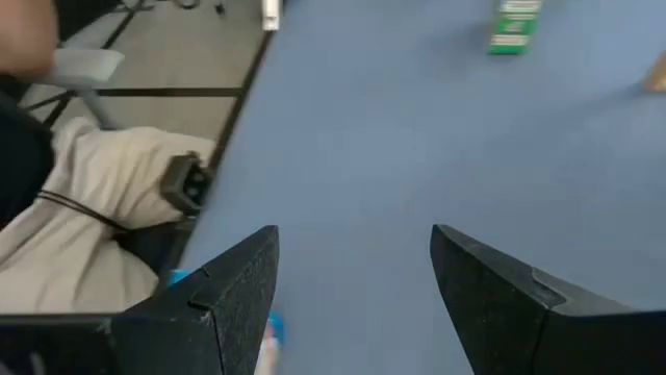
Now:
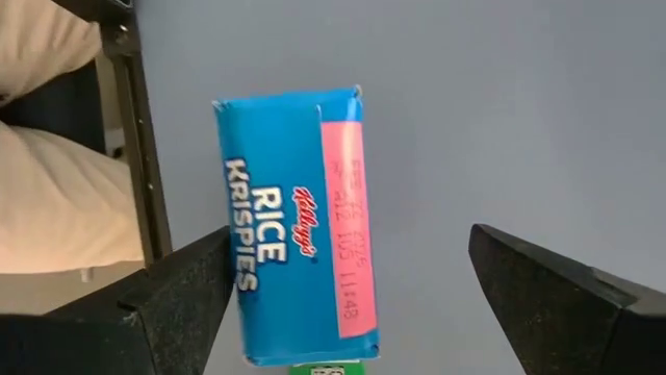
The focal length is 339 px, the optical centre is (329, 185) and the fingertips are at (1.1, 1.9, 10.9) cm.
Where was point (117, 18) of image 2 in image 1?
[190, 212]
